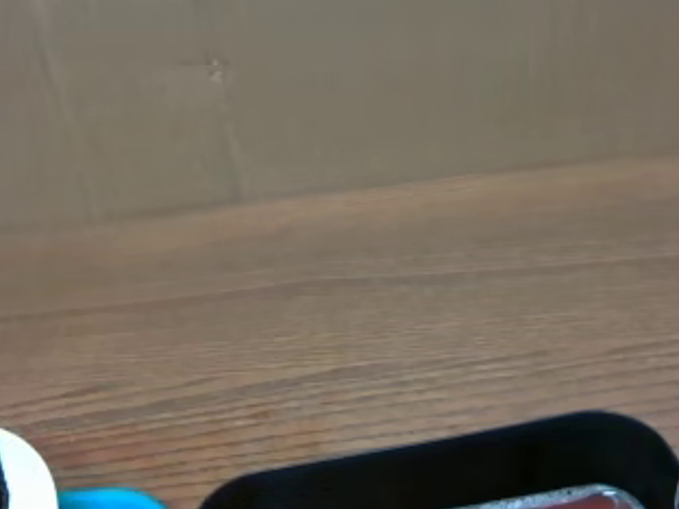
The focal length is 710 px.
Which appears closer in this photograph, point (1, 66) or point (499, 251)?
point (499, 251)

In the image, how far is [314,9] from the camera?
0.574 meters

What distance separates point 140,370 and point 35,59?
1.076ft

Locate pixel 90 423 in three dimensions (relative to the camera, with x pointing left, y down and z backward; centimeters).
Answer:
(14.4, 9.7, -41.2)

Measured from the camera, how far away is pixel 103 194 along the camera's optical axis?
2.198ft

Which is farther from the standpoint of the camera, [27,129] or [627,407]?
[27,129]

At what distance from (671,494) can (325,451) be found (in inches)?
6.32

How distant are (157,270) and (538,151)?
340 millimetres

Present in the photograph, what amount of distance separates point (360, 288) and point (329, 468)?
8.25 inches

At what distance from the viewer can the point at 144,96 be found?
0.621 metres

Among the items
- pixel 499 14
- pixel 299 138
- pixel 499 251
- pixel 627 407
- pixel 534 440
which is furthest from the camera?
pixel 299 138

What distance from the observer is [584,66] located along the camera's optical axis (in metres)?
0.578

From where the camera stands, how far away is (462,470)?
0.993ft

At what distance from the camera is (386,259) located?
525 mm

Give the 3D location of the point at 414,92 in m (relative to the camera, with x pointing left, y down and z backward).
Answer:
(-0.064, -0.140, -0.600)

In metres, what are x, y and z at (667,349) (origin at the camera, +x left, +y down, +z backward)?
(-0.178, 0.051, -0.388)

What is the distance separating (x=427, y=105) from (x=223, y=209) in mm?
211

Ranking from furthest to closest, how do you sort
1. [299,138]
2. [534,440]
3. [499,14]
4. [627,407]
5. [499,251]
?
[299,138] → [499,14] → [499,251] → [627,407] → [534,440]

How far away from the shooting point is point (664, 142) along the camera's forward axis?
60.2 cm

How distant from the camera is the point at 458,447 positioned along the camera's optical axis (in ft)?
0.981

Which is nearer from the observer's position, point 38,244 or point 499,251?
point 499,251

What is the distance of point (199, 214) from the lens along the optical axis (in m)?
0.656

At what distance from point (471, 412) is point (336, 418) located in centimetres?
7.1
